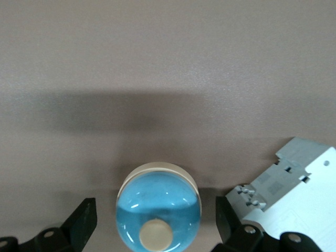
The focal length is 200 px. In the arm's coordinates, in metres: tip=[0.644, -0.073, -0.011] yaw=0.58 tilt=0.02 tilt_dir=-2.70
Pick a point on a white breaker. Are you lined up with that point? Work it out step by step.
White breaker: pixel (294, 189)
Going straight down, the gripper lands at: (155, 200)
Offset right in the image ≈ 0.086 m
Offset up in the image ≈ 0.025 m
Image right, in the arm's axes = (cos(yaw), sin(yaw)) = (cos(0.58), sin(0.58)) = (0.836, 0.548)
Image up, in the arm's axes = (-sin(yaw), cos(yaw)) = (-0.548, 0.836)
Move = offset right × image right + offset up × image up = 0.086 × (0.836, 0.548) + 0.025 × (-0.548, 0.836) = (0.058, 0.068) m
Target = tip + move = (0.644, -0.073) + (0.058, 0.068) = (0.702, -0.005) m
Distance to move = √(0.058² + 0.068²) = 0.089 m
Lined up (within 0.02 m)? 0.089 ≥ 0.02, so no
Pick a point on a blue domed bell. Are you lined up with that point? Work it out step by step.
Blue domed bell: pixel (158, 210)
Going straight down, the gripper lands at: (155, 200)
Offset right in the image ≈ 0.005 m
Offset up in the image ≈ 0.013 m, ignoring height (the point only appears below the landing spot because of the viewpoint)
Image right, in the arm's axes = (cos(yaw), sin(yaw)) = (cos(0.58), sin(0.58)) = (0.836, 0.548)
Image up, in the arm's axes = (-sin(yaw), cos(yaw)) = (-0.548, 0.836)
Move = offset right × image right + offset up × image up = 0.005 × (0.836, 0.548) + 0.013 × (-0.548, 0.836) = (-0.003, 0.014) m
Target = tip + move = (0.644, -0.073) + (-0.003, 0.014) = (0.641, -0.059) m
Distance to move = √((-0.003)² + 0.014²) = 0.014 m
Lined up (within 0.02 m)? 0.014 < 0.02, so yes
